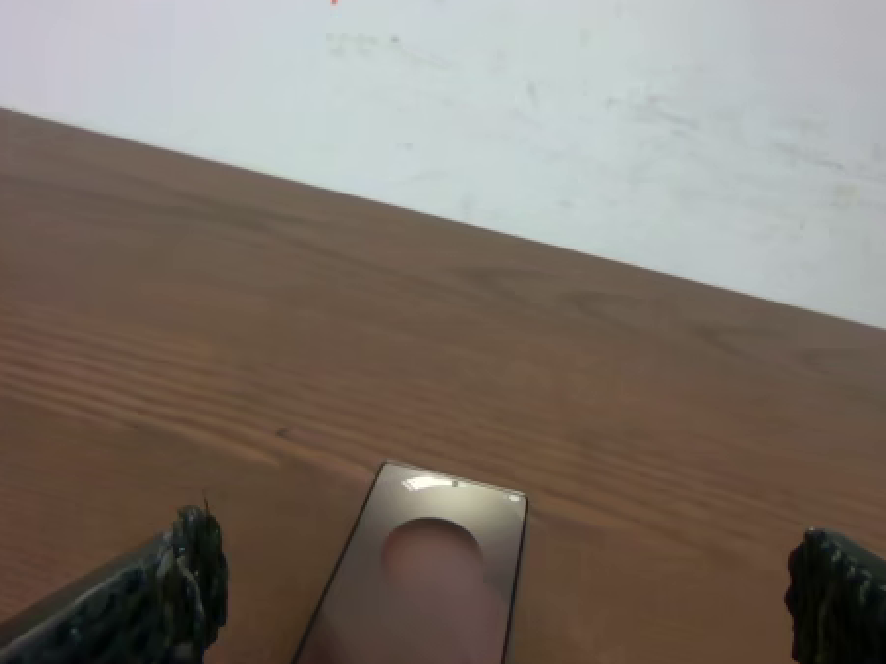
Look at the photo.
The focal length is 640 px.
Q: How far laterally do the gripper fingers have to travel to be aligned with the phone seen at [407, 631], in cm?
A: 4 to the left
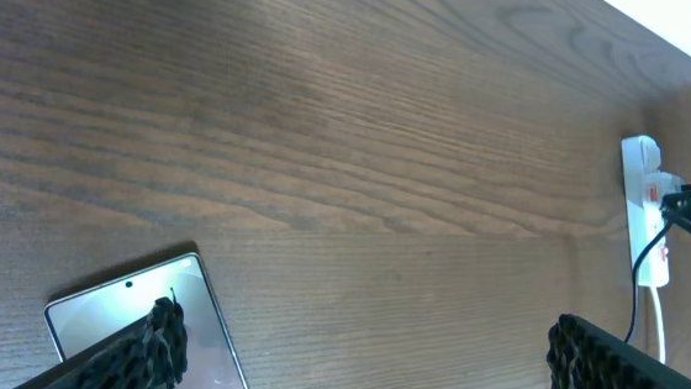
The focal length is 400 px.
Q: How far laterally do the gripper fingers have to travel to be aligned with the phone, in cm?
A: 15 to the left
